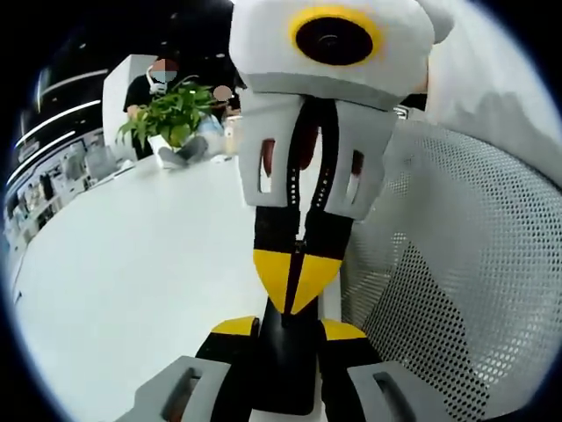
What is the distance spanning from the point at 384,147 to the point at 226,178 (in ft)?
1.234

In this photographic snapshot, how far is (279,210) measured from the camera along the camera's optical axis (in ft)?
0.293

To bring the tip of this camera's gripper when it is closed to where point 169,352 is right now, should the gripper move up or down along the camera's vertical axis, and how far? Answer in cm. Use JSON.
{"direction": "down", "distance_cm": 4.1}

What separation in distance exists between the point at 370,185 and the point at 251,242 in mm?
153

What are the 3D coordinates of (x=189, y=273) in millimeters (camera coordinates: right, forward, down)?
(-101, 161, 45)

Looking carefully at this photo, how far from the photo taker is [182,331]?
11.0 centimetres

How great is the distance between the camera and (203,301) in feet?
0.449

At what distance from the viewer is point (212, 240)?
0.678ft

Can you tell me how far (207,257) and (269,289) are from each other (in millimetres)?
112

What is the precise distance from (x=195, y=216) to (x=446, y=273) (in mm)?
312

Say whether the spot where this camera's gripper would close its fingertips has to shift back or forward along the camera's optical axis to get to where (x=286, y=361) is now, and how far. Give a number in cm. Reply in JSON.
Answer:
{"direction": "back", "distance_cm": 4.1}

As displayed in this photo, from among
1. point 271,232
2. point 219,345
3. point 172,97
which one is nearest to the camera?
point 219,345

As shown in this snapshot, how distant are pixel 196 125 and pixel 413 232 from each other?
69.0 cm

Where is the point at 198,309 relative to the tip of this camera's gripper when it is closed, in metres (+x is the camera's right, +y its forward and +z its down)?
(-0.074, 0.006, 0.016)

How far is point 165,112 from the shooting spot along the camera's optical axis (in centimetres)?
39.9

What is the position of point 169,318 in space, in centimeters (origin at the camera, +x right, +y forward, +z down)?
(-10.0, 11.7, 7.5)

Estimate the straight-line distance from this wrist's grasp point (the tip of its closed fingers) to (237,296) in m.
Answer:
0.047

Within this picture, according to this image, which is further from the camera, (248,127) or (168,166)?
(168,166)

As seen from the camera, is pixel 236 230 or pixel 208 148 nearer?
pixel 236 230

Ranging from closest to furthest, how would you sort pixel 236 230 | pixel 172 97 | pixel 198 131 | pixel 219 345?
1. pixel 219 345
2. pixel 236 230
3. pixel 172 97
4. pixel 198 131

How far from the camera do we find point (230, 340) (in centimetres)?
7.0

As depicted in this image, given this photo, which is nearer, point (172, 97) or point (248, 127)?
point (248, 127)

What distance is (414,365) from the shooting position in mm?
96

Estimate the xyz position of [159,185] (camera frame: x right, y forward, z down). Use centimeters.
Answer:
(-34.0, 38.3, -11.1)

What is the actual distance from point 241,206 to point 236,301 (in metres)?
0.171

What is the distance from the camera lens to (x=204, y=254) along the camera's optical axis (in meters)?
0.186

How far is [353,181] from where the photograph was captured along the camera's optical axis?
86 mm
